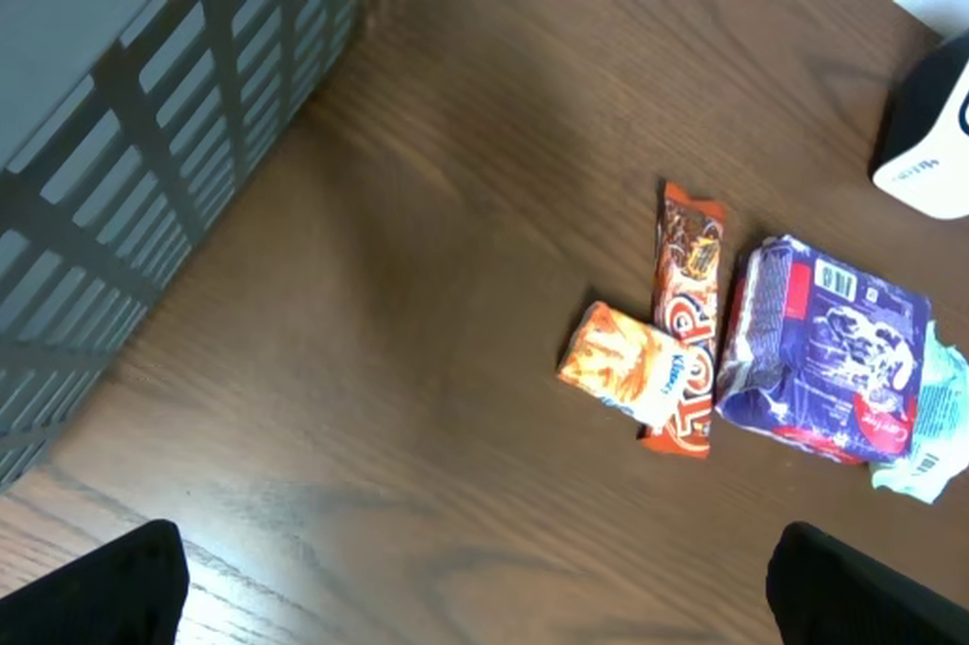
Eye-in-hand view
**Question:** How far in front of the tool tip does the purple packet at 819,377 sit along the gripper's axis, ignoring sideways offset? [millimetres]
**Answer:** 257mm.

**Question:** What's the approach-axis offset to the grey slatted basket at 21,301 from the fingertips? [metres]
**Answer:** Estimated 0.092m.

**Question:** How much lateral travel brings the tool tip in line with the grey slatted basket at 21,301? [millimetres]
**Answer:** Roughly 131mm to the left.

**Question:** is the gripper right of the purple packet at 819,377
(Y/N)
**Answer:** N

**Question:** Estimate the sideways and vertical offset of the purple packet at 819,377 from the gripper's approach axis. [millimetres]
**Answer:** It's 213mm to the right and 114mm down.

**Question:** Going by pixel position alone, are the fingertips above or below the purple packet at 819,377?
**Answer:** In the frame, the fingertips are below the purple packet at 819,377.

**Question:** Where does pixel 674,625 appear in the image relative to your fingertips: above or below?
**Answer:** Pixel 674,625 appears below the fingertips in the image.

